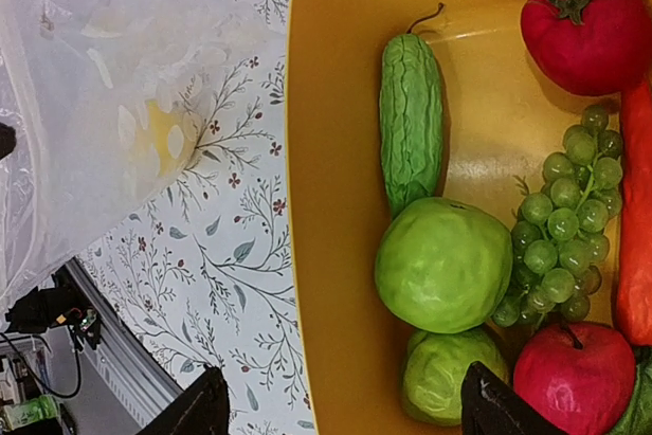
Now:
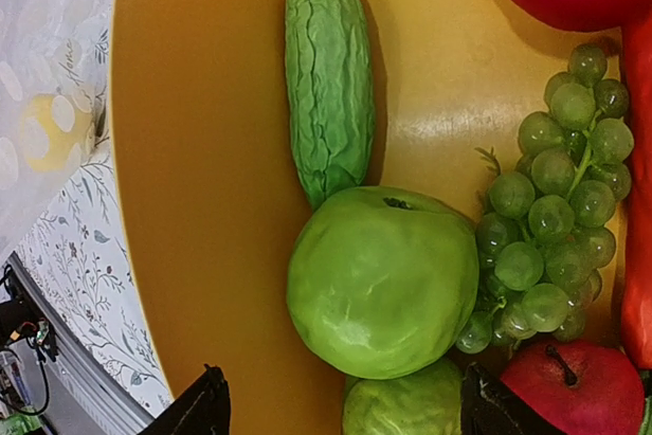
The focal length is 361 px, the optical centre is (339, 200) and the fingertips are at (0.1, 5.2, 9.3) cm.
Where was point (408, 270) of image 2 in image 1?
[469, 247]
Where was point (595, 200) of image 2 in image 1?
[593, 212]
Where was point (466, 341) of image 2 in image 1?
[500, 315]
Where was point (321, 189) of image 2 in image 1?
[402, 198]
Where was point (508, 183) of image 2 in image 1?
[534, 199]
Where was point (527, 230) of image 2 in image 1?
[546, 233]
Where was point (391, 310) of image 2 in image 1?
[457, 273]
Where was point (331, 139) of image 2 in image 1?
[415, 162]
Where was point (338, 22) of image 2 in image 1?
[423, 80]
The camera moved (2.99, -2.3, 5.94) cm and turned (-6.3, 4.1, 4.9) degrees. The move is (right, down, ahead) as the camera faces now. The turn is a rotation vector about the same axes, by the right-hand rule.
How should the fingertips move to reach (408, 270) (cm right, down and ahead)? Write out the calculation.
Same point in image 1: (469, 247)
Lens distortion: small
Corrected for the turn = (469, 247) rotated by (6.3, -4.1, -4.9) degrees = (442, 197)
Shift in y = 197 - 270 = -73 px
Pixels from centre = 197 - 200 = -3 px
Depth = (focal length * move down - pixels from centre * move ahead) / shift = (361 * (-2.3) - (-3) * 5.94) / (-73) = (-830.3 - (-17.82)) / (-73) = -812.48 / (-73) = 11.1 cm
Right of the camera = (x - centre x) * depth / focal length = (408 - 339) * 11.1 / 361 = 2.1 cm
Down from the camera = (y - centre y) * depth / focal length = (270 - 200) * 11.1 / 361 = 2.2 cm
From the fingertips = (right, down, depth) - fingertips = (2.1, 2.2, 11.1) - (0.1, 5.2, 9.3) = (2.0, -3.0, 1.8) cm
Between the fingers? no
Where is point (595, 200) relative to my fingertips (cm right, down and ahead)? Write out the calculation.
Same point in image 1: (593, 212)
Lens distortion: significant, but it mostly cancels in the depth
Corrected for the turn = (593, 212) rotated by (6.3, -4.1, -4.9) degrees = (556, 153)
Shift in y = 153 - 200 = -47 px
Pixels from centre = 153 - 200 = -47 px
Depth = (focal length * move down - pixels from centre * move ahead) / shift = (361 * (-2.3) - (-47) * 5.94) / (-47) = (-830.3 - (-279.18)) / (-47) = -551.12 / (-47) = 11.7 cm
Right of the camera ~ 10.0 cm
Down from the camera ~ 0.0 cm
From the fingertips = (right, down, depth) - fingertips = (10.0, 0.0, 11.7) - (0.1, 5.2, 9.3) = (9.9, -5.2, 2.4) cm
Between the fingers? no
